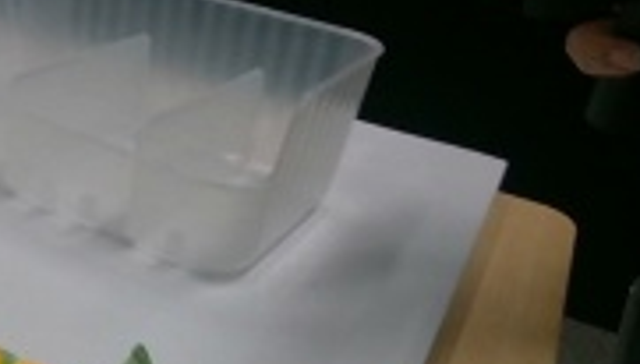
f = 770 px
I want to know how far point 320,252 is from the camera. Roughly is fine.
396mm
Camera-to-point 373,224 range? Roughly is fine.
438mm
Work out how far point 429,252 is from the camera's viewpoint. Roughly is fine.
420mm
I'd like to know the distance between point 429,252 and point 111,51. Roughly is fine.
205mm
Check whether the distance from the camera to point 58,68 exceeds 500mm. Reply YES or NO.
NO
Along the viewing direction, how far away is point 167,1? Roughly is fine.
455mm
Give me the depth of point 111,51. Roughly is fine.
428mm
depth from camera for point 461,157
Roughly is fine.
557mm
